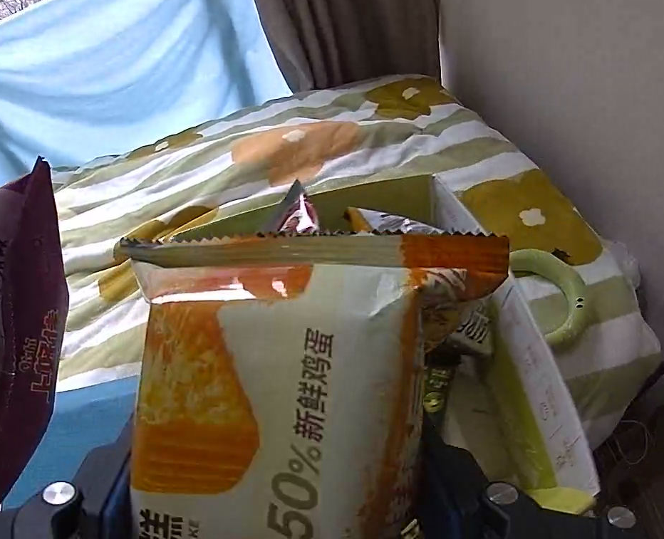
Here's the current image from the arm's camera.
> In terms of depth, which comes first from the camera: the point at (524, 206) or the point at (63, 133)?
a) the point at (524, 206)
b) the point at (63, 133)
a)
> How much more distant from the viewpoint is the point at (393, 85) than the point at (70, 213)?
a) 204 mm
b) 482 mm
c) 314 mm
d) 133 mm
a)
> Out of the point at (195, 330) and the point at (238, 16), which one is the farther away?
a) the point at (195, 330)
b) the point at (238, 16)
b)
> Check whether the distance from the camera to the point at (16, 9) is below 2000 mm.
a) Yes
b) No
a)
> In three-dimensional space, how far apart are the point at (63, 133) and the point at (195, 330)?
a) 1570 mm
b) 3332 mm
a)
